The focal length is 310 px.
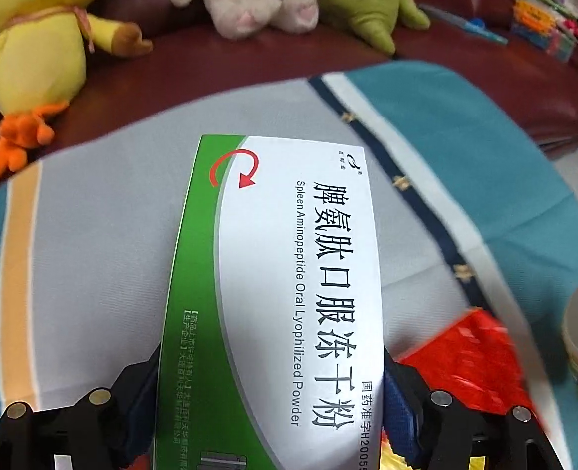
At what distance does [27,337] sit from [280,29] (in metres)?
0.60

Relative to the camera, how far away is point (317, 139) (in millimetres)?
263

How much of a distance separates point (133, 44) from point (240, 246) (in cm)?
54.8

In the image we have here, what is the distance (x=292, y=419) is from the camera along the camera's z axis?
0.07 meters

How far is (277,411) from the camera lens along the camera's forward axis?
0.248 feet

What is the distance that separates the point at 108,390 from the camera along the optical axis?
0.06 meters

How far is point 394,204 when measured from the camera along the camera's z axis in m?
0.23

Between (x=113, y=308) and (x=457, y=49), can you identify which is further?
(x=457, y=49)

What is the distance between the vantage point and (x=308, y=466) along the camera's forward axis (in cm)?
6.8

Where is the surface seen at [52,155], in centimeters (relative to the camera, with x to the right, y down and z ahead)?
(-25.8, -9.5, 25.5)

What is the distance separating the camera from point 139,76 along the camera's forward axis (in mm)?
425

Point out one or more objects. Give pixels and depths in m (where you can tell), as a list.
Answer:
- yellow duck plush [34,32]
- tablecloth [89,246]: 0.202 m

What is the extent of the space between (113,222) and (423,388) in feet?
0.76

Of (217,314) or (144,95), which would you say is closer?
(217,314)

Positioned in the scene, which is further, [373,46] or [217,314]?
[373,46]

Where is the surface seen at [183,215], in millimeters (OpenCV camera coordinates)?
(-38, -7, 106)

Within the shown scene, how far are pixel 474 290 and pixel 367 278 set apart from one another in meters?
0.15

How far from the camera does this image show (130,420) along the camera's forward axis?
5.8 cm
